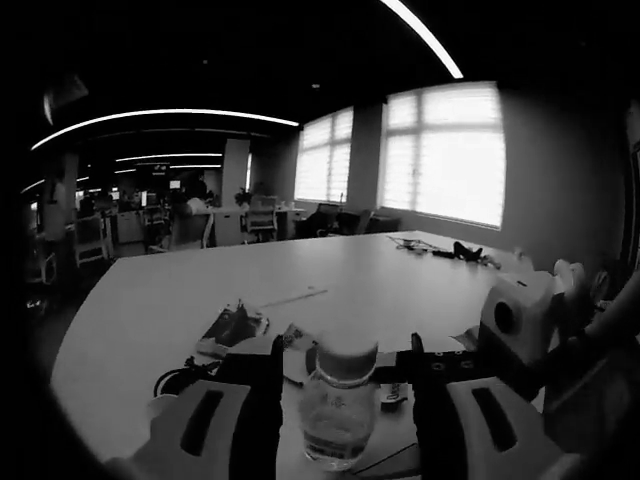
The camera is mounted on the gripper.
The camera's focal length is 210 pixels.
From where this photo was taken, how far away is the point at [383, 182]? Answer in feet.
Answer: Around 9.5 ft.
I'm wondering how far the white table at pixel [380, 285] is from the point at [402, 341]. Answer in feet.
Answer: Around 0.9 ft.
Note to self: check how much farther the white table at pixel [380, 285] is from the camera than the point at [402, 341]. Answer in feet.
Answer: Around 0.9 ft.
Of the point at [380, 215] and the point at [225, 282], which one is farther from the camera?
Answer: The point at [380, 215].
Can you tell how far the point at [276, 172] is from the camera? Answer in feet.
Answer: Around 17.1 ft.
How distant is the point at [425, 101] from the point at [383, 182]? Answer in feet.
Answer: Around 4.5 ft.
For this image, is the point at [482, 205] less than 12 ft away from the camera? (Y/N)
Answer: Y.
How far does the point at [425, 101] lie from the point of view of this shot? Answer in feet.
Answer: Around 7.2 ft.
